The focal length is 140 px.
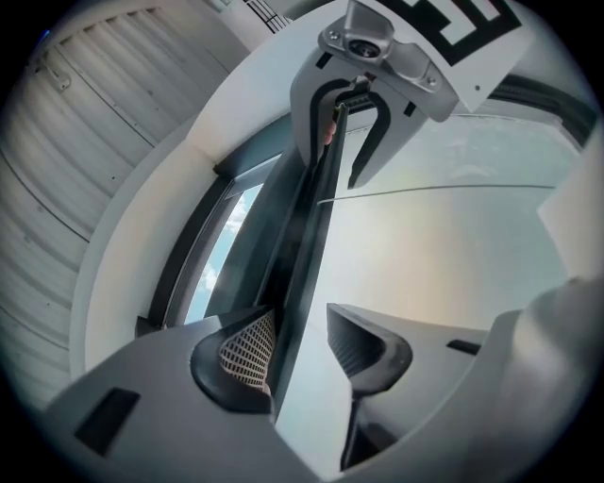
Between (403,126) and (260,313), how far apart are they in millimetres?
177

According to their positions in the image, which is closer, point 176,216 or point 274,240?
point 274,240

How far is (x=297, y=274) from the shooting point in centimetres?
12.0

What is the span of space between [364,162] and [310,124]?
0.059m

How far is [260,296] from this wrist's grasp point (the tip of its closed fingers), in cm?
4.4

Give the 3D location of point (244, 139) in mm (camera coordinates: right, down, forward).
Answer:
(-261, -456, 546)

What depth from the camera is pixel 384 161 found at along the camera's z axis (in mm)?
106

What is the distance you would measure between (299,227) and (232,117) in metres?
0.649

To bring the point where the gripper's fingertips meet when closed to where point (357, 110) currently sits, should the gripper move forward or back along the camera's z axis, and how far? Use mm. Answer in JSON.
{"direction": "forward", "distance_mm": 178}

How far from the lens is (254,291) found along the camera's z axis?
0.112m

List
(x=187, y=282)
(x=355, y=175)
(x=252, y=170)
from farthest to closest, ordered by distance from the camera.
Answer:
1. (x=252, y=170)
2. (x=187, y=282)
3. (x=355, y=175)

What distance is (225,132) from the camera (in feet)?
1.709

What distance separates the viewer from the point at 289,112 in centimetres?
40.1

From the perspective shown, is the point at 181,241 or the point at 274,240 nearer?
the point at 274,240

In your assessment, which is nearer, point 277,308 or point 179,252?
point 277,308

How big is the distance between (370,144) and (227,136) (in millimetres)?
719

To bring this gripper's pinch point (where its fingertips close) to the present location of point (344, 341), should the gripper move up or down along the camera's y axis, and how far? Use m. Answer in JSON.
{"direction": "down", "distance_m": 0.021}

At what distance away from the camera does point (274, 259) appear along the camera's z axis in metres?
0.121

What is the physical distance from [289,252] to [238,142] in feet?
2.336

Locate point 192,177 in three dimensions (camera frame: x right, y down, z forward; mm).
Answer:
(-591, -329, 619)

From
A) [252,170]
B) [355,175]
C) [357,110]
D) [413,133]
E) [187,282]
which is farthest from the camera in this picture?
[252,170]

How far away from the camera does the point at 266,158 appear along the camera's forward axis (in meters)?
0.583

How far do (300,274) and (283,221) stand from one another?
0.167 feet

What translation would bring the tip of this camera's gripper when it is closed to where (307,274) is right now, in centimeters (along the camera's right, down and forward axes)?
(-0.4, -2.3, 1.3)

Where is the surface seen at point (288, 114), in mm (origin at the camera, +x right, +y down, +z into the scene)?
(-47, -427, 395)

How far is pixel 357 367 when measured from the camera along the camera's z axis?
0.234 feet

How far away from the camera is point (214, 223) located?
26.17 inches
